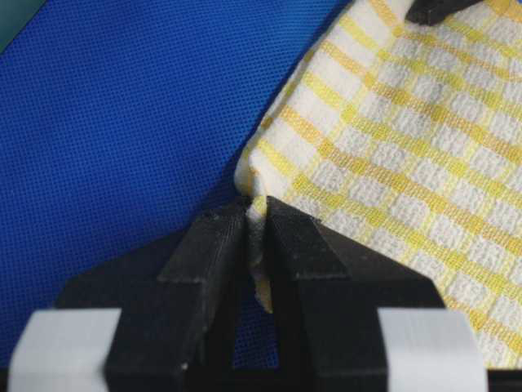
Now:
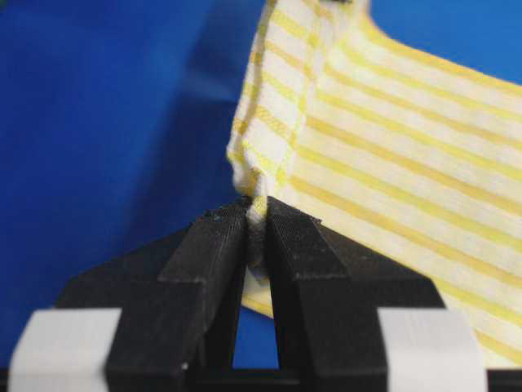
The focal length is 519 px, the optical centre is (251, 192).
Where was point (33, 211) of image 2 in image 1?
[132, 198]
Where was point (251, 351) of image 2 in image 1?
out of view
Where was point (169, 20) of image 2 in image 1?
out of view
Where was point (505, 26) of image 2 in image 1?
out of view
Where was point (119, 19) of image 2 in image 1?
out of view
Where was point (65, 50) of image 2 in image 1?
out of view
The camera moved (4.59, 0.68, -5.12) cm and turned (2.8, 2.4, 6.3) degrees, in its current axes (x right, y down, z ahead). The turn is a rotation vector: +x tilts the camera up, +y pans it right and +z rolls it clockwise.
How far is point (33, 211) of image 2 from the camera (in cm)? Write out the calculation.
In image 1: (132, 198)
Lens distortion: small
With the camera's turn undone = (132, 198) rotated by (-2.8, -2.4, -6.3) degrees = (111, 238)
Disparity in x = 111 − 33 = 78 px
Pixels from centre = 111 − 251 = -140 px
Depth = (focal length × move right − pixels from centre × move ahead) / disparity = (519 × 4.59 − (-140) × (-5.12)) / 78 = (2382.21 − 716.8) / 78 = 1665.41 / 78 = 21.4 cm
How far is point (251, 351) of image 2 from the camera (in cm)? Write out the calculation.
In image 1: out of view, so can't triangulate
Depth ≈ 18.8 cm
